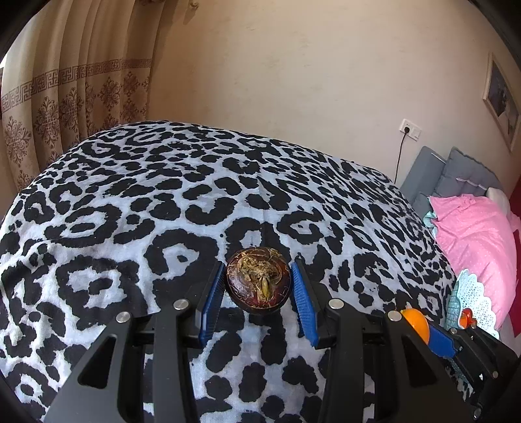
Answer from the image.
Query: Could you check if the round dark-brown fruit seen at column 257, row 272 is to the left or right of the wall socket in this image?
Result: left
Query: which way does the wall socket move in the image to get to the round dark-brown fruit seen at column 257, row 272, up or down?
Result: down
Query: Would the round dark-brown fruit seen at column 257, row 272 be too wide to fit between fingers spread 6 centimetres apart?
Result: no
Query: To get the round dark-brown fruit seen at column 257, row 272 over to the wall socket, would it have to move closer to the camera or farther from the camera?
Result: farther
